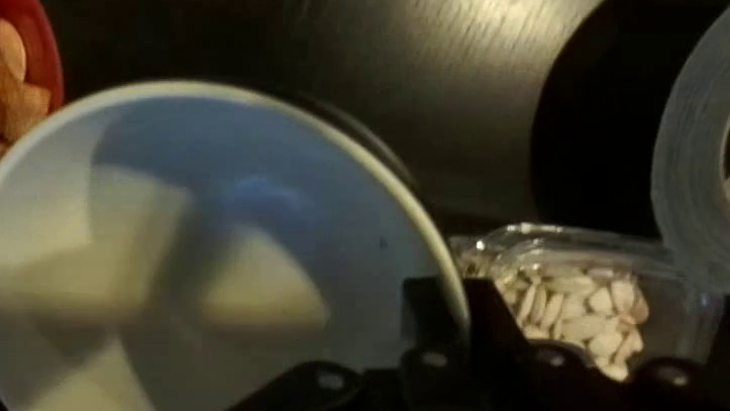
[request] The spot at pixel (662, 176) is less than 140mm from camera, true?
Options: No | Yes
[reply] No
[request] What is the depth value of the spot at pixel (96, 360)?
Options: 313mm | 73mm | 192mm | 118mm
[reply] 192mm
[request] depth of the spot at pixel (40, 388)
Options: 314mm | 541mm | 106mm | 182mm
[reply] 182mm
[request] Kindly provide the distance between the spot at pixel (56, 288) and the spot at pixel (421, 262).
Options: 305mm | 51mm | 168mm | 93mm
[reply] 93mm
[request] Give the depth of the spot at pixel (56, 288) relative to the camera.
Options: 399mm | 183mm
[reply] 183mm
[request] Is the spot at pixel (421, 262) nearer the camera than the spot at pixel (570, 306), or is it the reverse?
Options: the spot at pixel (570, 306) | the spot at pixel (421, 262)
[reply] the spot at pixel (421, 262)
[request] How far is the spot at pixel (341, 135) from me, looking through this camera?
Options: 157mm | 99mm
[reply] 157mm
